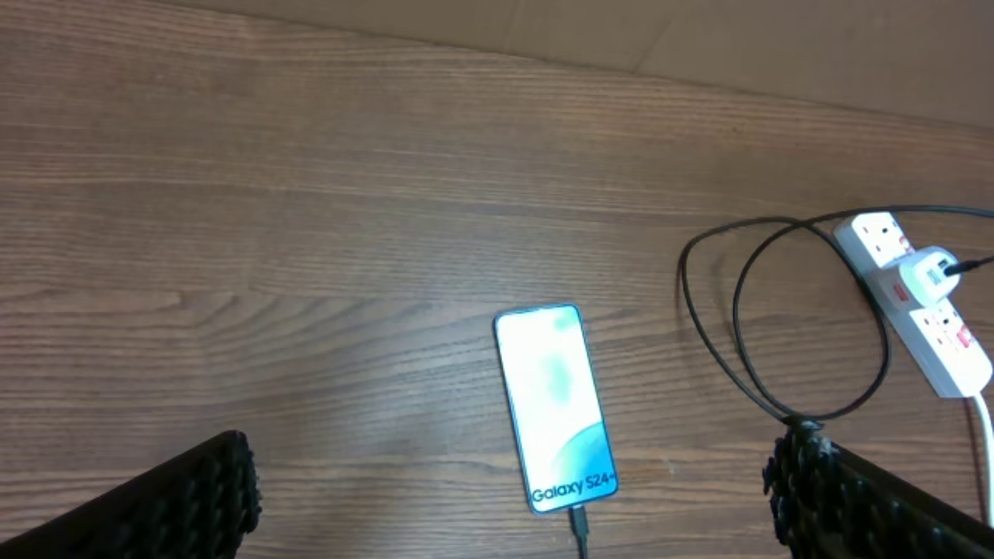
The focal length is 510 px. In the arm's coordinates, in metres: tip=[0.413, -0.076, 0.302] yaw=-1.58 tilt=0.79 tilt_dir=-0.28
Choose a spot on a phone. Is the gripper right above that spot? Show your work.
Phone: at (561, 429)
Where the gripper would land: (391, 438)
Error right in the image: about 0.132 m
Error up in the image: about 0.008 m
Image right, in the arm's axes = (cos(yaw), sin(yaw)) = (cos(-1.58), sin(-1.58)) = (-0.009, -1.000)
Image up, in the arm's axes = (-sin(yaw), cos(yaw)) = (1.000, -0.009)
Move = error right * image right + error up * image up = 0.132 * (-0.009, -1.000) + 0.008 * (1.000, -0.009) = (0.007, -0.132) m
Goal = tip + move = (0.413, -0.076) + (0.007, -0.132) = (0.420, -0.208) m
Length of the move = sqrt(0.007^2 + (-0.132)^2) = 0.132 m
Lined up (within 0.02 m)? 0.132 >= 0.02, so no
